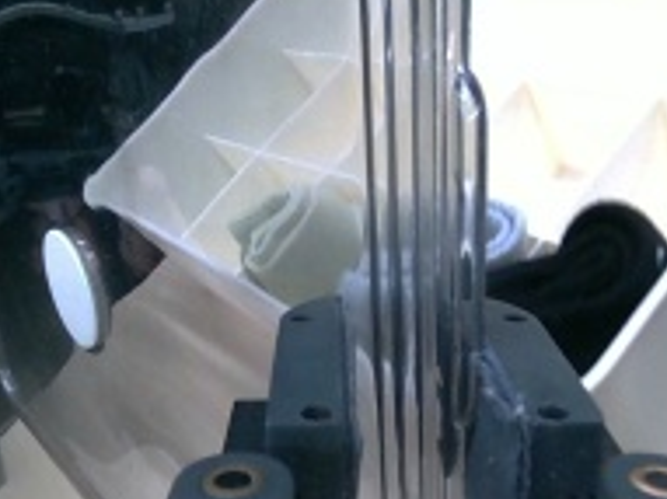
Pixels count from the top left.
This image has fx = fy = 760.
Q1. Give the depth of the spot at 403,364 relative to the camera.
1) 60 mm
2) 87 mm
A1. 2)

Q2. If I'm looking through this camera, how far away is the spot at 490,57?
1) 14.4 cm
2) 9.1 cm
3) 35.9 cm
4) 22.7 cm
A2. 3)

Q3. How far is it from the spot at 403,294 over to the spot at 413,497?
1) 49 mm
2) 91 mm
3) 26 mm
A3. 3)

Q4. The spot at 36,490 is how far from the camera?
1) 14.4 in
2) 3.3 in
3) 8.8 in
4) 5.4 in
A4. 1)

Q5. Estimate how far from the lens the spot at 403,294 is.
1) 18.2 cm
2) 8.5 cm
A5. 2)

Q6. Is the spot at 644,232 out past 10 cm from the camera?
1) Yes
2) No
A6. 1)

